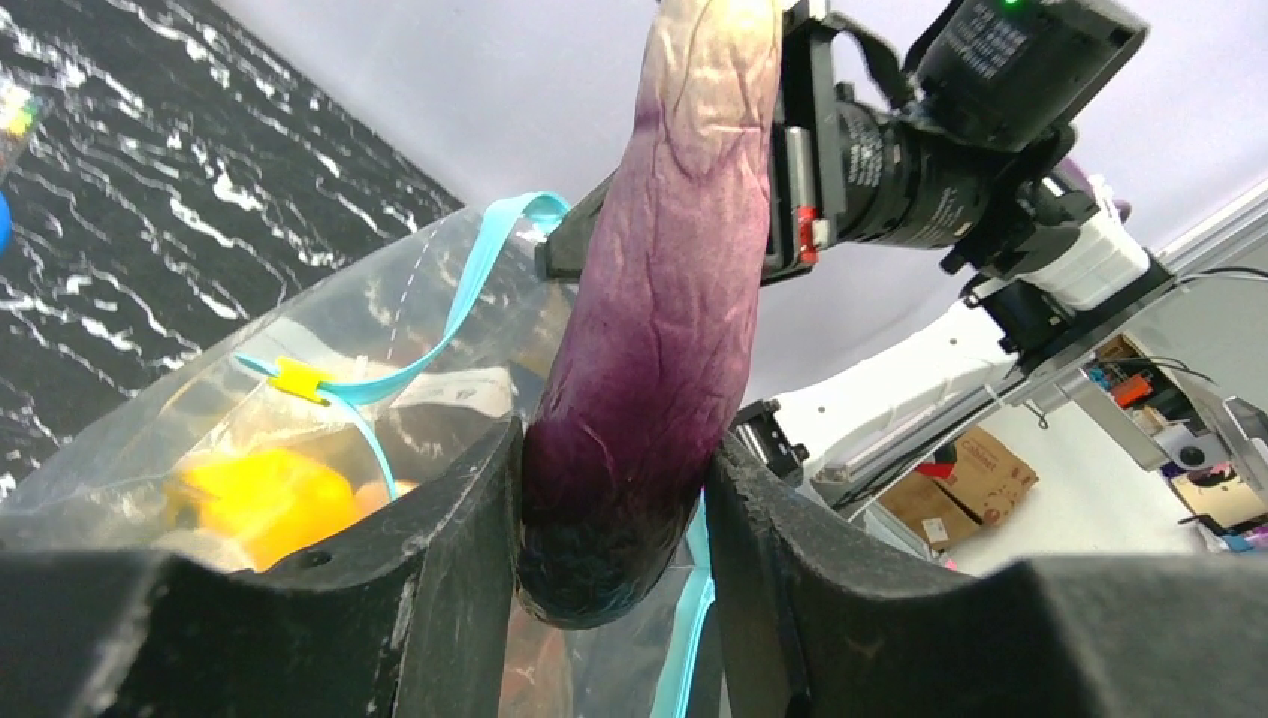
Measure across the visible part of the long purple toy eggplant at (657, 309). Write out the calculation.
True size ~ 3.2 cm
Edge pixels: (581, 286), (751, 339)
Size in the image = sqrt((751 - 581)**2 + (339 - 286)**2) = 178 px
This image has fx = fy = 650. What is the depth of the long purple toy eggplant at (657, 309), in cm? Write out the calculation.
Depth = focal length * true size / size in the image = 650 * 3.2 / 178 = 11.7 cm
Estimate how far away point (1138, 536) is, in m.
2.333
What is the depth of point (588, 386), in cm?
11.8
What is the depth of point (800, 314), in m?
0.790
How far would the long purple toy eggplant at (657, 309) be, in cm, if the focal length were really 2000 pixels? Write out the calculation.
Depth = focal length * true size / size in the image = 2000 * 3.2 / 178 = 36.0 cm
